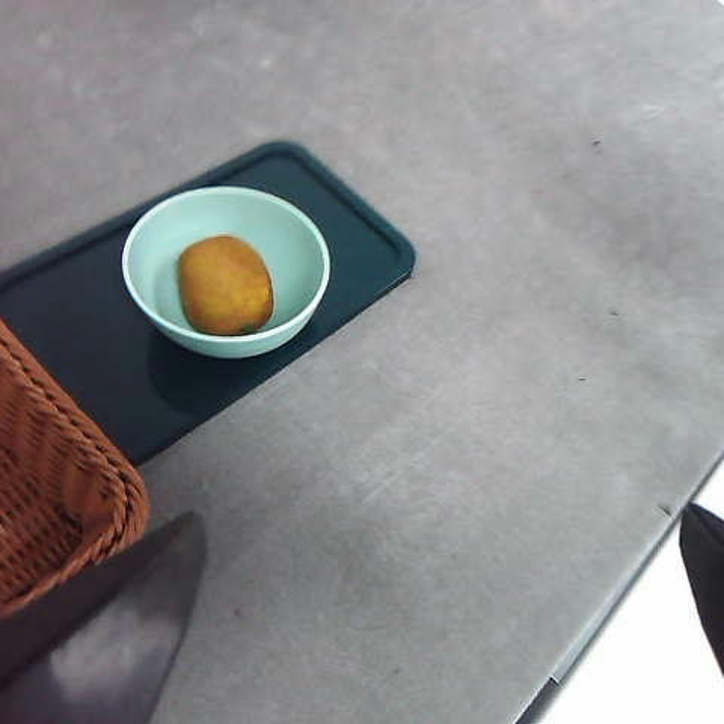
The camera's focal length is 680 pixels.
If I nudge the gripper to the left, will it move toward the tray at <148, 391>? yes
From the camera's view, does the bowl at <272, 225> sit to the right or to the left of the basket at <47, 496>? right
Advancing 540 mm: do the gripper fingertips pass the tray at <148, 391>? yes
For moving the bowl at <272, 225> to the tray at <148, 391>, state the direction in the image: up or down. down
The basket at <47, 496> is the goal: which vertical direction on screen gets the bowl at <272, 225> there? down
